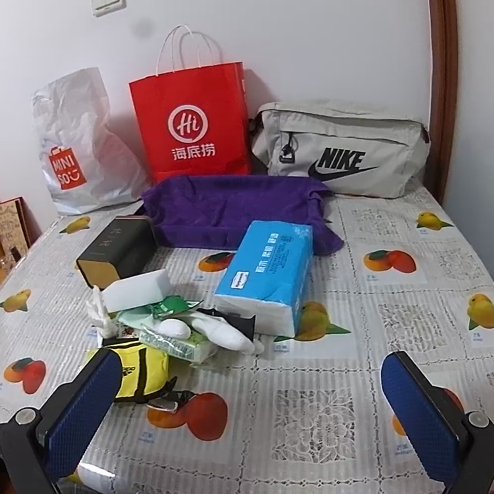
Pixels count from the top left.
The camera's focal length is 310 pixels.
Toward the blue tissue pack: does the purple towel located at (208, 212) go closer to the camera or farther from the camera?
Closer.
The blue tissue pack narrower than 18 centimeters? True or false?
True.
